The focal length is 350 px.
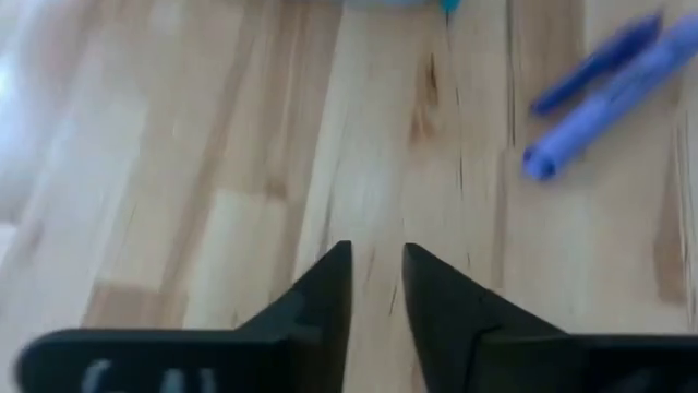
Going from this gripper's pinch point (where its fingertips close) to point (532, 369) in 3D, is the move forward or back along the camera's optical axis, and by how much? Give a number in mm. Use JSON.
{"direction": "back", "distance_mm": 64}

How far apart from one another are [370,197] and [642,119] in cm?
14.6

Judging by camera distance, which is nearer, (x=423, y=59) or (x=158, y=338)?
(x=158, y=338)

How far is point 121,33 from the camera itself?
0.621 ft

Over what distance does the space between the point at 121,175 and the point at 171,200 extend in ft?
0.095

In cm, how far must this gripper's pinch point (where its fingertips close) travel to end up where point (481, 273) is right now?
7.2

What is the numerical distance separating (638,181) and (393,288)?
0.431 ft

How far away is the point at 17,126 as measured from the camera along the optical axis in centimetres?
17.6

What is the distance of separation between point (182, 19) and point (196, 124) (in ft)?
0.212

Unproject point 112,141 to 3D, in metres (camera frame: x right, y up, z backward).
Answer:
(-0.119, 0.030, -0.175)

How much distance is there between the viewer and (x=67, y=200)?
167mm

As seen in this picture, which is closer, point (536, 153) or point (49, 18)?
point (536, 153)

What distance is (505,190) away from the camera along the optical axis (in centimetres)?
16.9

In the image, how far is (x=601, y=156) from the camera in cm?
17.3

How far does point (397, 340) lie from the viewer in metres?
0.153

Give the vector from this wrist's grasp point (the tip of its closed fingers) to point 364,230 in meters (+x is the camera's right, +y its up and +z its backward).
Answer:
(-0.004, 0.005, -0.055)

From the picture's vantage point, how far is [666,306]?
157 mm

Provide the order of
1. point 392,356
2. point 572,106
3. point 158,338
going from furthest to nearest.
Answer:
point 572,106
point 392,356
point 158,338

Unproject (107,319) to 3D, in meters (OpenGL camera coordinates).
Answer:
(-0.108, -0.052, -0.155)

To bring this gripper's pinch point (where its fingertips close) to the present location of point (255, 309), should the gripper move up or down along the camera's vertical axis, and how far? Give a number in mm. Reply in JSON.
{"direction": "down", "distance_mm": 29}

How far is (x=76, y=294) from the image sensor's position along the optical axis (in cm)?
15.7

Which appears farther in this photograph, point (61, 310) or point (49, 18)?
point (49, 18)

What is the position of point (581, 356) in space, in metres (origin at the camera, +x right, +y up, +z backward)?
(0.025, -0.017, -0.037)

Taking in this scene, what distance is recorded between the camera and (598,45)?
0.616 ft

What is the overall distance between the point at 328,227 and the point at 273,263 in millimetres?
30

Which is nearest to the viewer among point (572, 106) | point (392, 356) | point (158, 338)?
point (158, 338)

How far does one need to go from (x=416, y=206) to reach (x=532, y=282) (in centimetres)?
6.2
